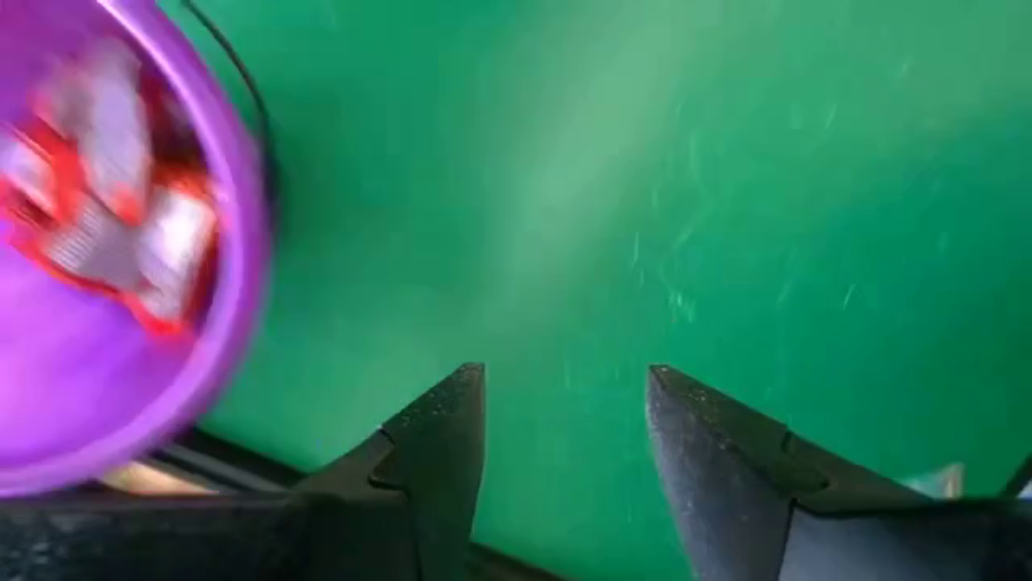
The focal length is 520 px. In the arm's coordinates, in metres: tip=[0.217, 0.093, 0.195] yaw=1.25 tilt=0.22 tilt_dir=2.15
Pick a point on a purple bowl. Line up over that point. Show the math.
Purple bowl: pixel (105, 386)
Where the gripper would land: (492, 269)
Gap right in the image: about -0.162 m
Gap up in the image: about -0.032 m
Image right, in the arm's axes = (cos(yaw), sin(yaw)) = (cos(1.25), sin(1.25)) = (0.315, 0.949)
Image up, in the arm's axes = (-sin(yaw), cos(yaw)) = (-0.949, 0.315)
Move = gap right * image right + gap up * image up = -0.162 * (0.315, 0.949) + (-0.032) * (-0.949, 0.315) = (-0.021, -0.164) m
Goal = tip + move = (0.217, 0.093) + (-0.021, -0.164) = (0.196, -0.071) m
Distance to move = sqrt((-0.021)^2 + (-0.164)^2) = 0.165 m
Lined up already (within 0.02 m)? 0.165 >= 0.02, so no
